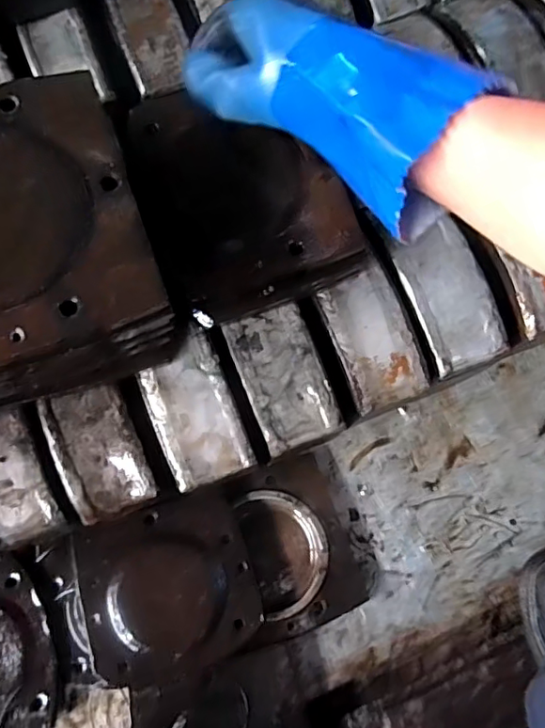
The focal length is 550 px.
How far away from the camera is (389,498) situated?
1.850 feet

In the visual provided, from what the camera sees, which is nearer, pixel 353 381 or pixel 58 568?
pixel 353 381

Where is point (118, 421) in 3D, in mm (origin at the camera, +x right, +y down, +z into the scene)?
(-111, 42, 400)

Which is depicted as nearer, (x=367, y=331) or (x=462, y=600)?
(x=367, y=331)

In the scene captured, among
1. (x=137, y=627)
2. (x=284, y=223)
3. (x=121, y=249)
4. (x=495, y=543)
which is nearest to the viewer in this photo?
(x=121, y=249)

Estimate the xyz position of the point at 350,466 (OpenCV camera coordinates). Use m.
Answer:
(0.081, 0.107, 0.575)

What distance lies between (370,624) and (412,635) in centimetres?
4.1

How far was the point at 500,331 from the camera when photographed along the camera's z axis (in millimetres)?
428

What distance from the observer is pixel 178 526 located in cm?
51.7

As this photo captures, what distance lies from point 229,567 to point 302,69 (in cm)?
40.5

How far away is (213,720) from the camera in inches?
19.12

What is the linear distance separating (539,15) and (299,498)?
504 millimetres

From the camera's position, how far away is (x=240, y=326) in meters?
0.42

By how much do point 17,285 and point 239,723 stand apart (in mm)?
417

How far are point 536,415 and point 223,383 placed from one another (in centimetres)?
36.2

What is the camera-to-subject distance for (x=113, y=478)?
40.3 cm

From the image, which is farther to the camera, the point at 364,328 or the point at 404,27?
the point at 404,27

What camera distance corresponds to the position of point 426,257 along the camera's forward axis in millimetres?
435

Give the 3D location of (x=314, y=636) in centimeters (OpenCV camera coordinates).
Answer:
(4.0, 25.9, 52.5)

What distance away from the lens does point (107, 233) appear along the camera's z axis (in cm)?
30.3

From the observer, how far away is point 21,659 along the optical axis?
19.78 inches

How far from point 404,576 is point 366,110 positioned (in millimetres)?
432

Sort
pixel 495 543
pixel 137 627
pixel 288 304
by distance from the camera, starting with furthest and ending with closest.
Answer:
pixel 495 543
pixel 137 627
pixel 288 304
